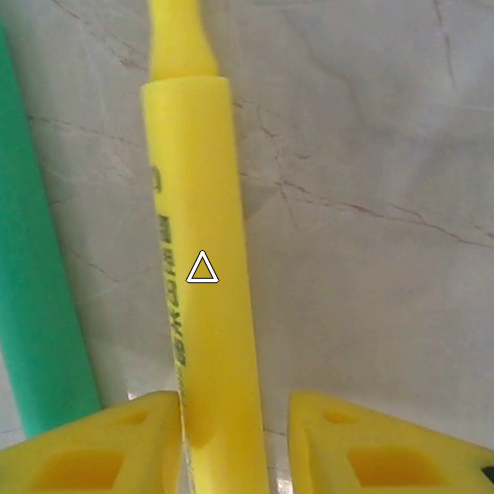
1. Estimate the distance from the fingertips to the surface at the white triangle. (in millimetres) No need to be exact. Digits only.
31
